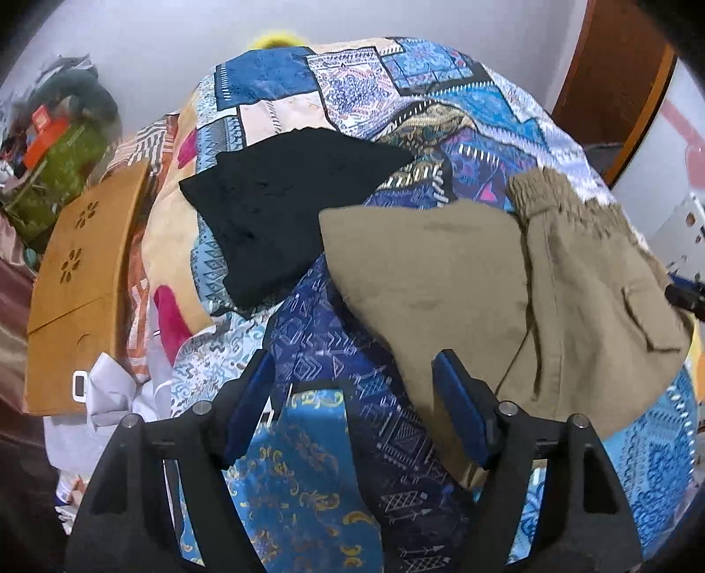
Is the spot at pixel <332, 137> or is the spot at pixel <132, 385> the farther one from the camera?
the spot at pixel <332, 137>
In the actual world, the spot at pixel <250, 188> is how far from the spot at pixel <345, 151> in centimetres?
14.0 centimeters
which is nearer, the spot at pixel <345, 151> or the spot at pixel <292, 505>
the spot at pixel <292, 505>
Depth of the spot at pixel <223, 492> from the viewer in centimetres?
4.4 centimeters
how far away is the spot at pixel <250, 188> from the camera in this shot
(in centimetres)
31.7 centimeters
Give the depth of the spot at pixel <193, 195> relative to the camera. (in centimetres)
30.9 centimeters
